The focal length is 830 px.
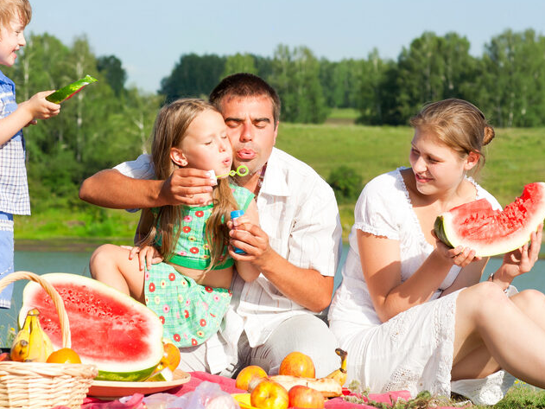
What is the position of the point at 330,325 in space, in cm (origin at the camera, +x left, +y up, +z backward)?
(-35, -72, -493)

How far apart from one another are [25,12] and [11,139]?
2.48 ft

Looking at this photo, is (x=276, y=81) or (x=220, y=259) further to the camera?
(x=276, y=81)

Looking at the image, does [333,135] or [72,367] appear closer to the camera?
[72,367]

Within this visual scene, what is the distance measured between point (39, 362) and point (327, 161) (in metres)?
37.4

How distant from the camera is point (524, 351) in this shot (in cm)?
408

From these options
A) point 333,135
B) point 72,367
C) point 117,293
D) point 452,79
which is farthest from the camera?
point 452,79

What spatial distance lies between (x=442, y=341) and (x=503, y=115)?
61133mm

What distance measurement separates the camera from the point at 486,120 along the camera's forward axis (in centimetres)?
489

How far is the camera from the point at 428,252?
489 centimetres

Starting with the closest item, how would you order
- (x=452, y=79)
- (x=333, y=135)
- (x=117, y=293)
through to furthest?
(x=117, y=293) < (x=333, y=135) < (x=452, y=79)

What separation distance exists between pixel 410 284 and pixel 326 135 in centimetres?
4444

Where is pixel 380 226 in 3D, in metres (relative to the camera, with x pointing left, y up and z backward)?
(-0.62, -0.13, -4.77)

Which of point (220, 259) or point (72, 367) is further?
point (220, 259)

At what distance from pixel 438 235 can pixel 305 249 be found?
0.89 m

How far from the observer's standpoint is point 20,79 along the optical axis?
37816mm

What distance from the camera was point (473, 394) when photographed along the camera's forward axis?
15.3ft

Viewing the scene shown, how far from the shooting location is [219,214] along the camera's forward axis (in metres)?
4.56

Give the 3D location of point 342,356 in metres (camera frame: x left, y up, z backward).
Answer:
(-0.39, -0.84, -4.60)

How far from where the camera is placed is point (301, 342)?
4.58 metres

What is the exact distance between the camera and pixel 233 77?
16.2ft

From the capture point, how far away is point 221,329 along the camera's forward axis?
190 inches

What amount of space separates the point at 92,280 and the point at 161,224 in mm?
539
